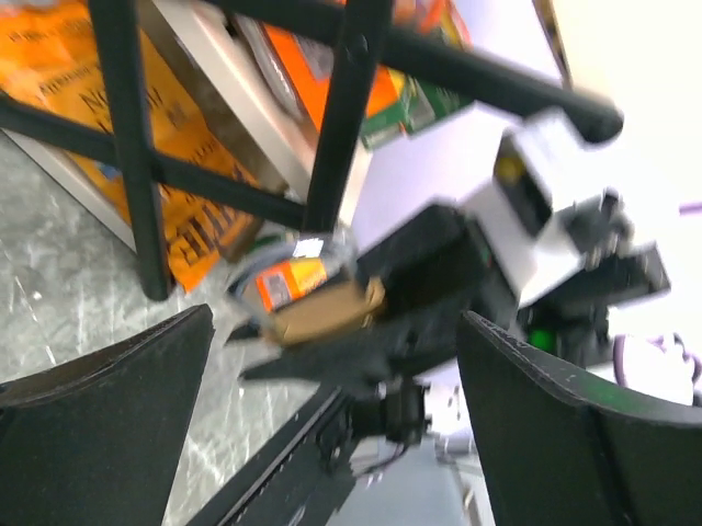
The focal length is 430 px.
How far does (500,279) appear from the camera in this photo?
0.200 m

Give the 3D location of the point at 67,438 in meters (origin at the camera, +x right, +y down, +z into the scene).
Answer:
(-0.049, 0.030, 0.074)

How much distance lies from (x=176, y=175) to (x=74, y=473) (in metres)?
0.296

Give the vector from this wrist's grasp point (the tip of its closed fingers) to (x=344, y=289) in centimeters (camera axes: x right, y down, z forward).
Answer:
(0.4, -0.7, 5.0)

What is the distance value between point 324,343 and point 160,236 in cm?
24.5

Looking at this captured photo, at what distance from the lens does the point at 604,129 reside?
0.809 ft

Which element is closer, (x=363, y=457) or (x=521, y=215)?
(x=521, y=215)

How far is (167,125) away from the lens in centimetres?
43.4

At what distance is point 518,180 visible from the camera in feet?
0.616

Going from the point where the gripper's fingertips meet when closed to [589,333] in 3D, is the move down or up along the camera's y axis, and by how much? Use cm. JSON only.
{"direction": "down", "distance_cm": 2.8}

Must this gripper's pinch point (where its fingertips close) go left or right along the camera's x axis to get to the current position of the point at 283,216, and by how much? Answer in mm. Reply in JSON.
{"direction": "left", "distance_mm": 45}

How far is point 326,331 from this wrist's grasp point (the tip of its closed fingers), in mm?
45

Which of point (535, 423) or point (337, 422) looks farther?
point (337, 422)

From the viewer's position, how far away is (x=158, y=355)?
10.8cm

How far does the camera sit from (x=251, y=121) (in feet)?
0.990

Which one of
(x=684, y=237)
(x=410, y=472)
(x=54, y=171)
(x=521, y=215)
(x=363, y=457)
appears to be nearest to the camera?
(x=521, y=215)

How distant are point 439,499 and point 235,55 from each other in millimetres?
920

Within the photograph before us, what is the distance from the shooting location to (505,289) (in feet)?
0.651

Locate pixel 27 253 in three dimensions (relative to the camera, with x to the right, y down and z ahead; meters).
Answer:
(-0.270, -0.010, 0.356)

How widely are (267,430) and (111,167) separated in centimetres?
35.6

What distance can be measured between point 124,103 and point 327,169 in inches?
5.66

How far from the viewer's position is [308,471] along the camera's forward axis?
1.891ft

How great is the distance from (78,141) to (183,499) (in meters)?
0.343

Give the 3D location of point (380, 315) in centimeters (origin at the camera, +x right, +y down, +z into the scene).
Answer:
(1.5, 2.4, 21.0)

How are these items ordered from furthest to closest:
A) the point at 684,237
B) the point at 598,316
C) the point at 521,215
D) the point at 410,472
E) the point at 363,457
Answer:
the point at 410,472 > the point at 363,457 > the point at 684,237 > the point at 598,316 > the point at 521,215

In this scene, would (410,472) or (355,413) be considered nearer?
(355,413)

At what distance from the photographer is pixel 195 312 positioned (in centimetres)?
13.4
